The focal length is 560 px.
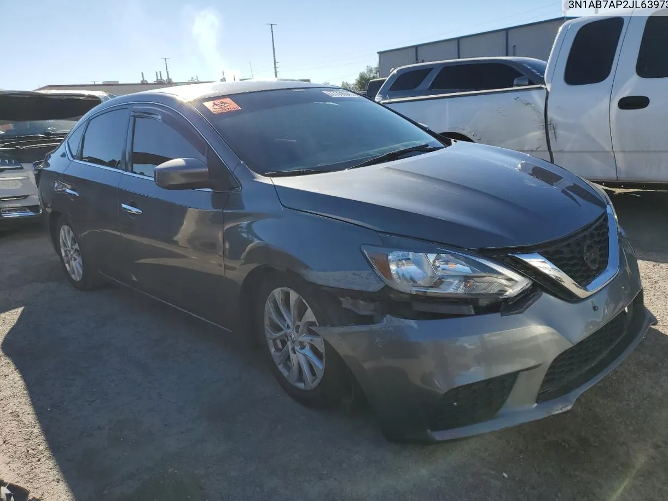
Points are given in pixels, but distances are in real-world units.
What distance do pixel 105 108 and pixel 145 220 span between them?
139cm

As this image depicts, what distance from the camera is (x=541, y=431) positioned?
2547mm

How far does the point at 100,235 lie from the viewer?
4261 millimetres

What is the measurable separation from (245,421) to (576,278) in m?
1.73

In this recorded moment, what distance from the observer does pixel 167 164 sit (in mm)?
3017

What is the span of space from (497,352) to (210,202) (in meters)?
1.77

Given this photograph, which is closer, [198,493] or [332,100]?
[198,493]

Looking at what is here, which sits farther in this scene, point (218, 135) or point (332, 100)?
point (332, 100)

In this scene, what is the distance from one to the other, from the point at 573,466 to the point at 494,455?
0.32 metres

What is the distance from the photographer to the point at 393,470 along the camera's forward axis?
241 centimetres

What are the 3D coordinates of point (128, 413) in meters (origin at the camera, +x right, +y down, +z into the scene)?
(-1.12, 0.89, 3.05)

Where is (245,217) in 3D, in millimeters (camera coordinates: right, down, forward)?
(-456, -172, 2903)

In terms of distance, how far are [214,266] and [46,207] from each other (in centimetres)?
292

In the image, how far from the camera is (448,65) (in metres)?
9.62

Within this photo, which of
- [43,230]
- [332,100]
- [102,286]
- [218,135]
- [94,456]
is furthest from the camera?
[43,230]

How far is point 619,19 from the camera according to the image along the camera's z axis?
5.44m

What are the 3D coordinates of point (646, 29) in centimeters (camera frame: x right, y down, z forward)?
(295, -209, 525)

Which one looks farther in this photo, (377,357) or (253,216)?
(253,216)

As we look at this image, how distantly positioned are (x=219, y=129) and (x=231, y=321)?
110 cm

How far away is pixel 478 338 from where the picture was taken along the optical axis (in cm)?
213

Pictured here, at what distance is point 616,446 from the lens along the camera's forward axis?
7.90ft

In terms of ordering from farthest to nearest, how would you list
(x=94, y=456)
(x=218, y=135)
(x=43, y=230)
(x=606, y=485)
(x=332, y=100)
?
(x=43, y=230), (x=332, y=100), (x=218, y=135), (x=94, y=456), (x=606, y=485)

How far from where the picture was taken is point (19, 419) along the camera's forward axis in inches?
121
